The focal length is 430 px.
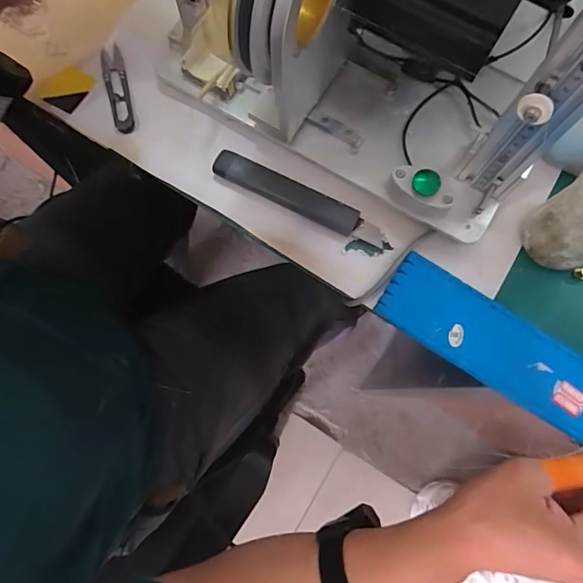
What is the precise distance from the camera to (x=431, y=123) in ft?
1.361

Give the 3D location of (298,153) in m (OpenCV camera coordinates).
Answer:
(0.007, -0.130, 0.411)

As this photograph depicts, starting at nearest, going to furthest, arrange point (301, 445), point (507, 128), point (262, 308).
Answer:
1. point (507, 128)
2. point (262, 308)
3. point (301, 445)

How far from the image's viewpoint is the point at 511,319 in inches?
14.72

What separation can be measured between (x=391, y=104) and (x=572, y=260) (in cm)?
21.6

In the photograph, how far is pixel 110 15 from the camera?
1.522 ft

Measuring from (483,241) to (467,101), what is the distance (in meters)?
0.137

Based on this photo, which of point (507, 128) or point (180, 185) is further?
point (180, 185)

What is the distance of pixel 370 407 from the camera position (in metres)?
1.103

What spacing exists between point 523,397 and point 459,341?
6.8 cm

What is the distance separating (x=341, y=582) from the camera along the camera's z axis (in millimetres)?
349

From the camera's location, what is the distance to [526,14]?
0.372 metres

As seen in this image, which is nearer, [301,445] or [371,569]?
[371,569]

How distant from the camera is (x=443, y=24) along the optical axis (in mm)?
328

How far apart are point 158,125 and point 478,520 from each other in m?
0.440

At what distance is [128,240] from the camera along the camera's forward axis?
0.655m

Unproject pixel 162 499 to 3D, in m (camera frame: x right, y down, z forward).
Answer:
(-0.149, 0.240, 0.501)

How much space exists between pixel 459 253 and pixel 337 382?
2.501 feet

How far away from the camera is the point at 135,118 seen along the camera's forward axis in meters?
0.426

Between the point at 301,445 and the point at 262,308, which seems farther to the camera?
the point at 301,445

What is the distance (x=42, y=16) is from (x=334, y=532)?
58.9cm

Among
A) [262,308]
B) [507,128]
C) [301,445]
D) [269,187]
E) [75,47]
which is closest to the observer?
[507,128]

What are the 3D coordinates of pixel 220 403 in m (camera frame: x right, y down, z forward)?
(-0.090, 0.142, 0.552)
